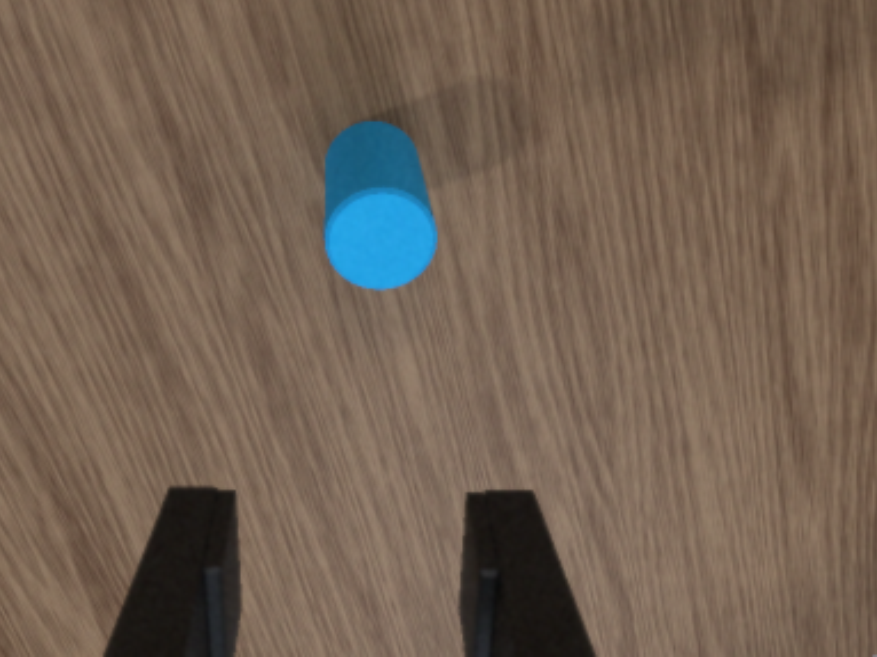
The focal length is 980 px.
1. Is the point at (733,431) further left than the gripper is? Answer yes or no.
no
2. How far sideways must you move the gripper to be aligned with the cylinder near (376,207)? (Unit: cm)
0.5 centimeters to the right
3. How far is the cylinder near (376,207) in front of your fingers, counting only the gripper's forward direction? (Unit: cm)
8.3 centimeters
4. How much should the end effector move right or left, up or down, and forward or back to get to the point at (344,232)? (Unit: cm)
0.2 centimeters to the left; 1.0 centimeters up; 8.3 centimeters forward
